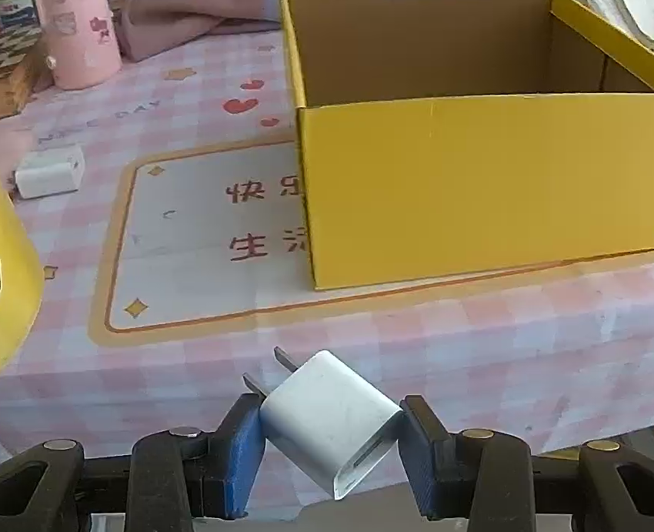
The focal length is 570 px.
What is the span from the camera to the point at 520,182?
290mm

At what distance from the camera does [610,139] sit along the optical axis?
0.912 feet

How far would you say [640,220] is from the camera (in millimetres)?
321

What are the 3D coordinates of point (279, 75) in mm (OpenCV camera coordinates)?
(-48, -195, 568)

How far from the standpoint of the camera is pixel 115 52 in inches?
23.72

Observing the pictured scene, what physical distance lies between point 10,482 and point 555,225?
307 mm

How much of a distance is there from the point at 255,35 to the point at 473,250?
47.7cm

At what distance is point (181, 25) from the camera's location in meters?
0.654

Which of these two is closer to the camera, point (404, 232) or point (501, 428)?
point (404, 232)

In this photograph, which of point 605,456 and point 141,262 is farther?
point 141,262

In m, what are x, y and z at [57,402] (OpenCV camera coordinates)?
(-0.158, 0.079, 0.304)

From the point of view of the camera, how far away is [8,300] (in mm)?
124

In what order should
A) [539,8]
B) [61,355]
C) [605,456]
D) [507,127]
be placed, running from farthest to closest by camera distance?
[539,8], [61,355], [507,127], [605,456]

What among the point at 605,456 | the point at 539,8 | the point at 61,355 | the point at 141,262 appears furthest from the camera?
the point at 539,8

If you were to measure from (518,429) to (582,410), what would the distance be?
5.1 centimetres

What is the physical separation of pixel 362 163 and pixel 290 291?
0.308 feet

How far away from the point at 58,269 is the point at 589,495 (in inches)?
14.22

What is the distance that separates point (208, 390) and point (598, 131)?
25.2 cm

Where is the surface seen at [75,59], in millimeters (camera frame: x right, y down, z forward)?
(-279, -230, 569)

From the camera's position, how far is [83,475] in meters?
0.082

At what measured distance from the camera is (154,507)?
7.0 cm

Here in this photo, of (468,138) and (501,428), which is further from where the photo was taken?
(501,428)

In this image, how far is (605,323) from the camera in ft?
1.028
